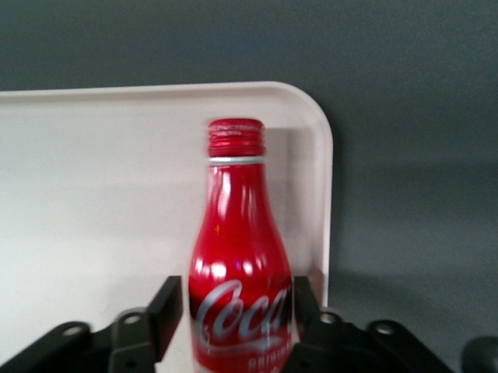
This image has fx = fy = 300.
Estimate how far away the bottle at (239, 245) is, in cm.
13.4
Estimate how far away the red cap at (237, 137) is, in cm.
13.3
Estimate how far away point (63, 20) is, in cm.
19.2
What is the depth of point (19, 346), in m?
0.216
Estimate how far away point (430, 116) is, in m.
0.164
